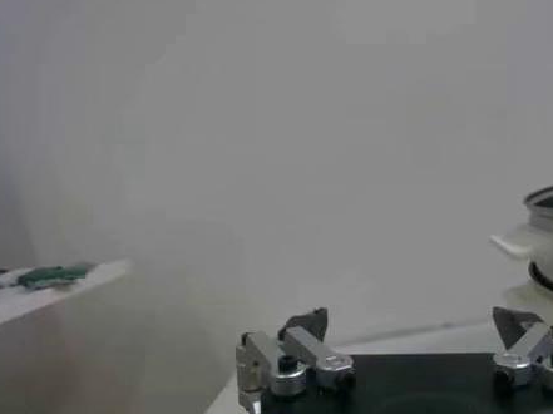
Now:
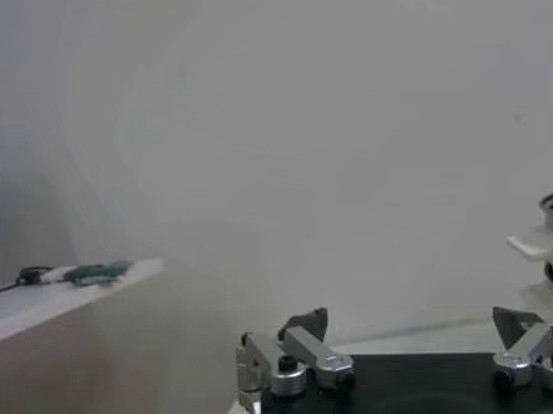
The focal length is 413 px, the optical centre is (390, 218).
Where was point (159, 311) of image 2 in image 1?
[130, 315]
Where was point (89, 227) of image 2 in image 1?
[54, 227]
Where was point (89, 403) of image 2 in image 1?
[54, 413]
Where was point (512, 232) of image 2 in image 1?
[497, 232]
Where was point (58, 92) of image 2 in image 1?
[20, 83]
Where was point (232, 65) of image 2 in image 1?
[207, 58]
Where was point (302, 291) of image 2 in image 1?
[281, 294]
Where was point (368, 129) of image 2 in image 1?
[348, 126]
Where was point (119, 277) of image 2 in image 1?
[78, 280]
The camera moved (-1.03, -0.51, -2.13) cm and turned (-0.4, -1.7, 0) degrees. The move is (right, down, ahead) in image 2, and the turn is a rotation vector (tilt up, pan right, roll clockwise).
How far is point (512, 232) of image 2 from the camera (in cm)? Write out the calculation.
In image 1: (497, 232)
Lens distortion: small
Corrected for the turn = (497, 232) rotated by (0.4, 1.7, 0) degrees = (510, 229)
Shift in y = 229 − 232 = -3 px, too small to triangulate
Depth by eye ≈ 67.4 cm
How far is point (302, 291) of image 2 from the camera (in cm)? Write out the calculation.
In image 1: (281, 294)
Lens distortion: small
Corrected for the turn = (281, 294) rotated by (0.4, 1.7, 0) degrees = (294, 290)
Shift in x = 294 − 302 = -8 px, too small to triangulate
Depth by eye ≈ 69.7 cm
